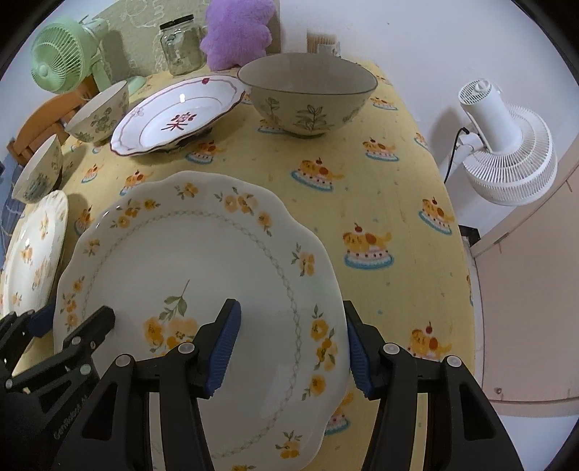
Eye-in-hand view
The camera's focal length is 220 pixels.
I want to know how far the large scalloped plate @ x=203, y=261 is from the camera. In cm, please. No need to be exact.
14cm.
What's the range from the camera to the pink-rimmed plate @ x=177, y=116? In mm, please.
230mm.
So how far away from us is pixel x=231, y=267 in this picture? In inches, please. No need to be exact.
5in.
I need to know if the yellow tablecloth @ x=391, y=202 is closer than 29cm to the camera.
Yes.
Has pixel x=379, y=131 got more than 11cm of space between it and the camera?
Yes.
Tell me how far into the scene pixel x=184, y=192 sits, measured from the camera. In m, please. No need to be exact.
0.14m.
